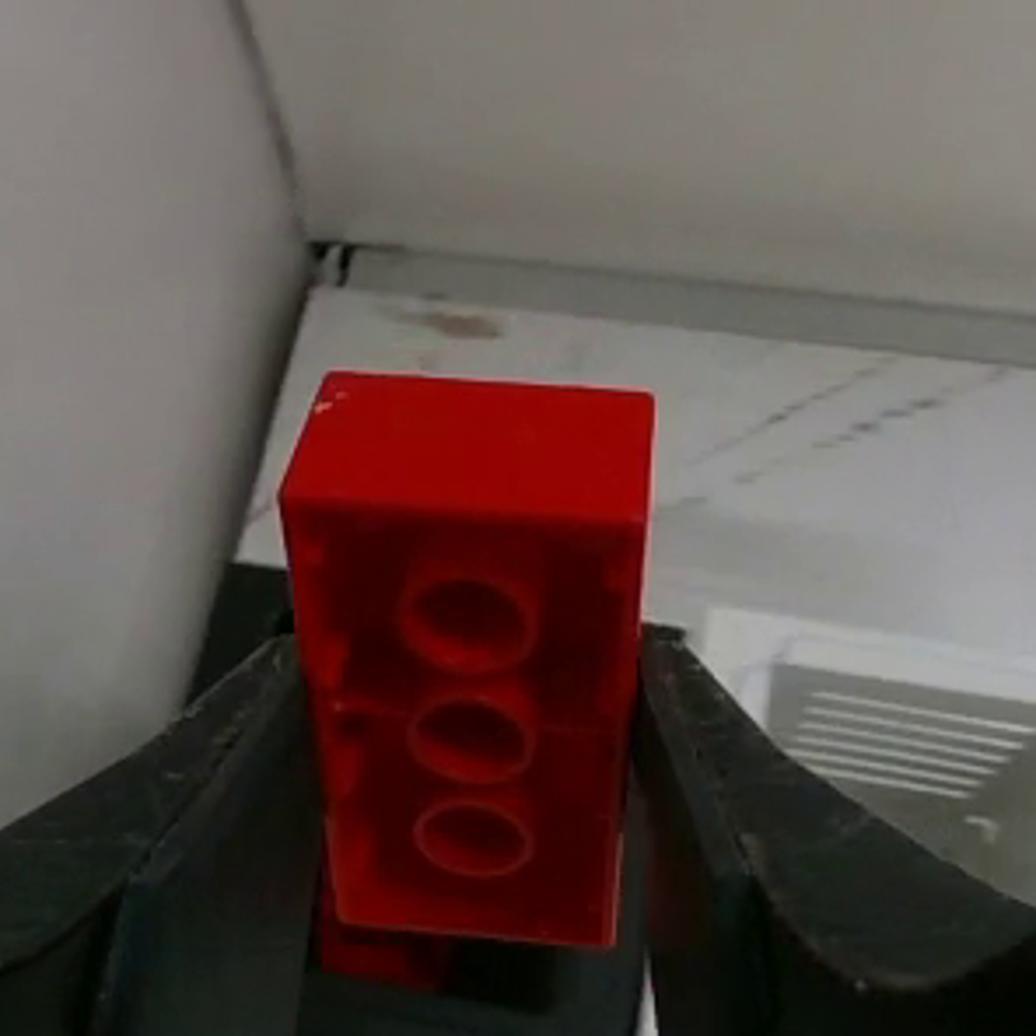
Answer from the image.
Q1. Looking at the picture, what's the actual width of the red lego at pixel <467, 516> in cm? Leave out the unit.
A1. 3.1

Q2. Along the viewing direction, how far away is the red lego at pixel <467, 516> in cm? Leave out the unit.
A2. 11.7

